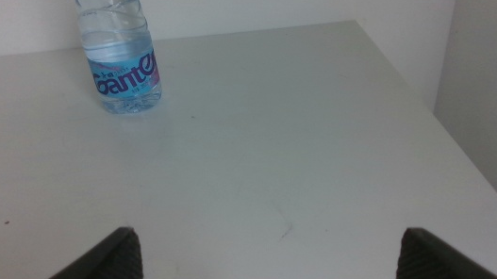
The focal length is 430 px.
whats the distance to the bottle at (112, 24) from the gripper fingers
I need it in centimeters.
The bottle at (112, 24) is located 34.8 centimeters from the end effector's fingertips.
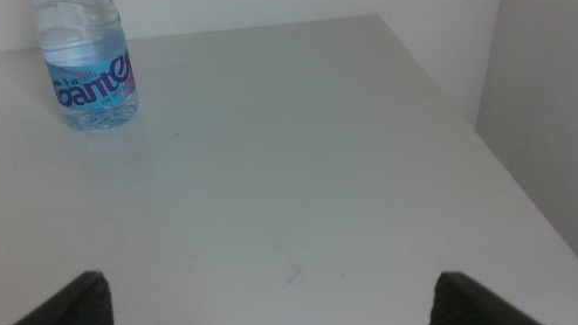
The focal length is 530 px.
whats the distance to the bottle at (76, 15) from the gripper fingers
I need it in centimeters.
The bottle at (76, 15) is located 34.8 centimeters from the end effector's fingertips.
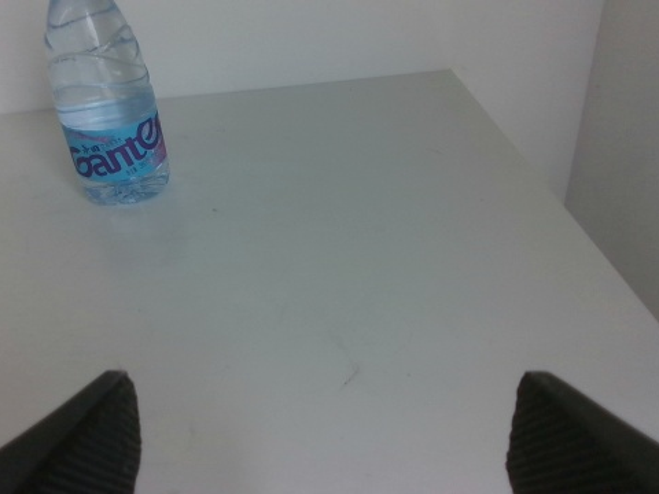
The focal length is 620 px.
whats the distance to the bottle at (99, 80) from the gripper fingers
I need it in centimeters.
The bottle at (99, 80) is located 34.8 centimeters from the end effector's fingertips.
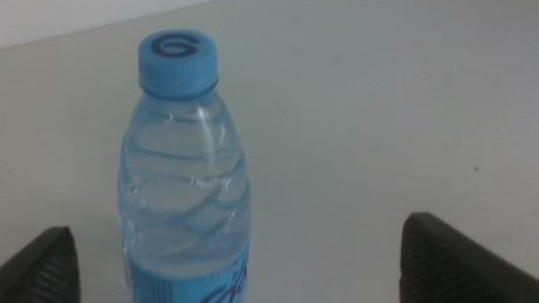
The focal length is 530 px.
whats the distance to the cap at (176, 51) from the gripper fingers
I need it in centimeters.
The cap at (176, 51) is located 11.7 centimeters from the end effector's fingertips.
